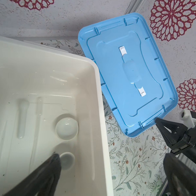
To be in line with the white pestle at x=21, y=118, the fingertips should slide 26 cm left.
The approach-axis offset between the TCP and the white pestle at x=21, y=118 is 19 cm.
